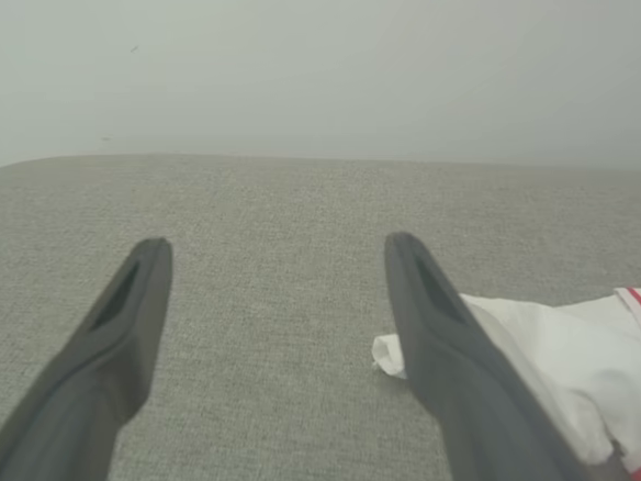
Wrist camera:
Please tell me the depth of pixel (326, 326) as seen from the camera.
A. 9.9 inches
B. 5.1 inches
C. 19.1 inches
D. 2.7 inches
A
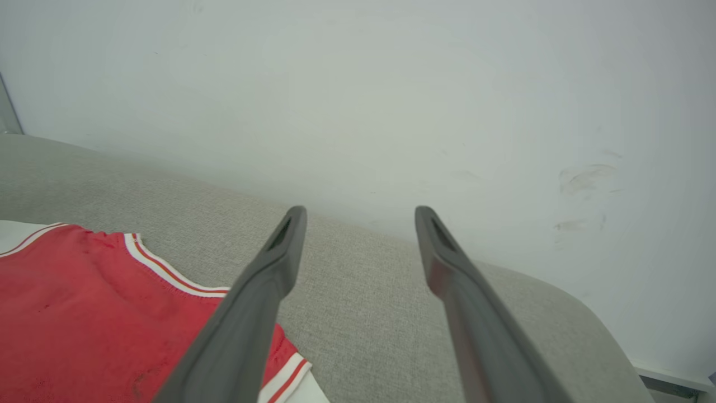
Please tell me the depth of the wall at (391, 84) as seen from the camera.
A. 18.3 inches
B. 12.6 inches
A
